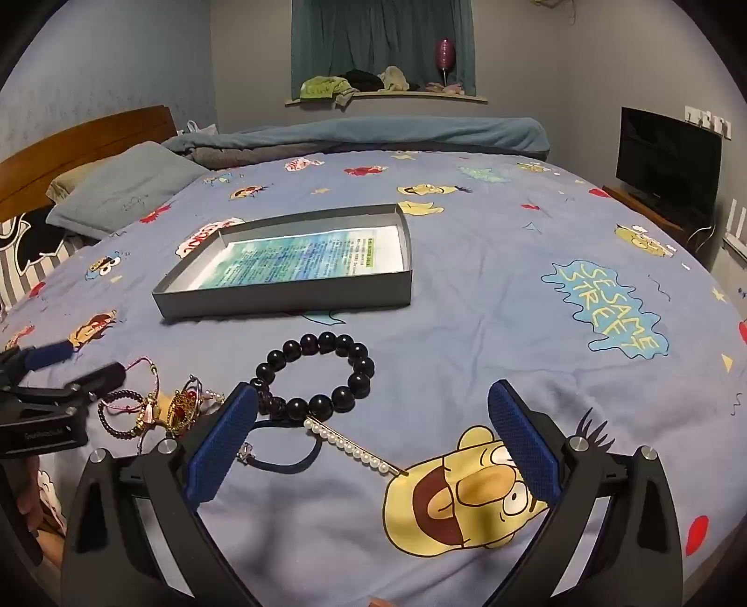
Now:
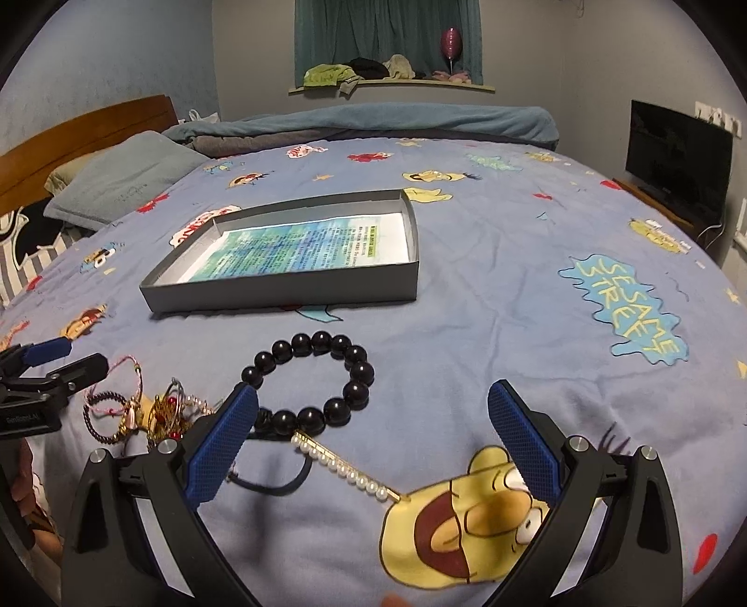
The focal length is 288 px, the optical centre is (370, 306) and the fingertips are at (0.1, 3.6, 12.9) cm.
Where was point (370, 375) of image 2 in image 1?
[371, 368]
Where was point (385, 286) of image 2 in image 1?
[382, 292]
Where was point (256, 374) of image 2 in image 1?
[269, 370]
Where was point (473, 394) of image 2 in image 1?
[461, 385]
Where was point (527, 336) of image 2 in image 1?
[510, 335]
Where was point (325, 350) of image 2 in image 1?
[331, 348]
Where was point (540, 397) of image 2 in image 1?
[523, 388]
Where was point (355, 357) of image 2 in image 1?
[358, 353]
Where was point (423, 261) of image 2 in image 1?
[416, 270]
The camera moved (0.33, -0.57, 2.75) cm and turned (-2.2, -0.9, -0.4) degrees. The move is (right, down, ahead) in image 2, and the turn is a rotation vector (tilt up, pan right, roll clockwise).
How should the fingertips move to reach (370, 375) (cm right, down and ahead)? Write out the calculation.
Same point in image 1: (371, 368)
Lens distortion: small
Without the rotation = (371, 368) rotated by (2.2, 0.9, 0.4) degrees = (375, 357)
Disparity in y = 357 − 375 = -18 px
Pixels from centre = 357 − 306 = 51 px
Depth = (focal length × move down − pixels from centre × move ahead) ÷ disparity = (288 × (-0.57) − 51 × 2.75) ÷ (-18) = (-164.16 − 140.25) ÷ (-18) = -304.41 ÷ (-18) = 16.9 cm
Right of the camera = (x − centre x) × depth ÷ focal length = (370 − 370) × 16.9 ÷ 288 = 0.0 cm
Down from the camera = (y − centre y) × depth ÷ focal length = (375 − 306) × 16.9 ÷ 288 = 4.0 cm
Offset = (right, down, depth) − fingertips = (0.0, 4.0, 16.9) − (0.1, 3.6, 12.9) = (-0.1, 0.4, 4.0) cm
Is that point where the fingertips would close? no
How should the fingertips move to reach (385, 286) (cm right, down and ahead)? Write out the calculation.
Same point in image 1: (382, 292)
Lens distortion: small
Without the rotation = (382, 292) rotated by (2.2, 0.9, 0.4) degrees = (387, 281)
Disparity in y = 281 − 286 = -5 px, too small to triangulate
Depth by eye ≈ 22.4 cm
Right of the camera = (x − centre x) × depth ÷ focal length = (385 − 370) × 22.4 ÷ 288 = 1.2 cm
Down from the camera = (y − centre y) × depth ÷ focal length = (286 − 306) × 22.4 ÷ 288 = -1.6 cm
Offset = (right, down, depth) − fingertips = (1.2, -1.6, 22.4) − (0.1, 3.6, 12.9) = (1.1, -5.2, 9.5) cm
Is that point where the fingertips would close? no
